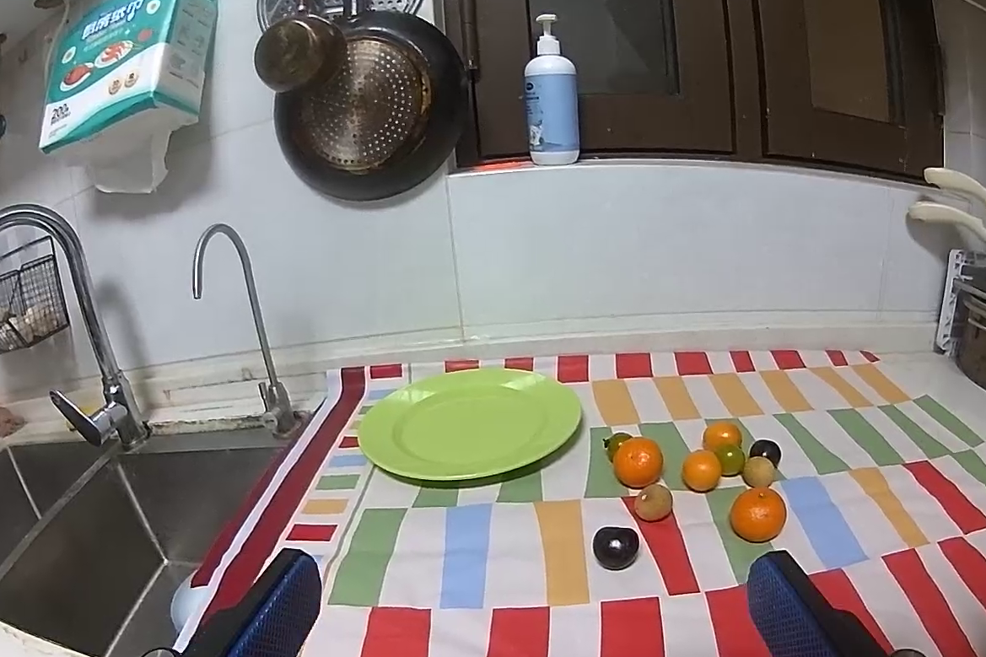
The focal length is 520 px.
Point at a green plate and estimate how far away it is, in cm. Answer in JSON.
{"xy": [462, 425], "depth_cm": 51.9}
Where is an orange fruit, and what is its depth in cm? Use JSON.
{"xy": [757, 517], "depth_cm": 33.2}
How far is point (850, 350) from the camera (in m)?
0.630
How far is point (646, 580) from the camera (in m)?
0.321
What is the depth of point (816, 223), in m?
0.572
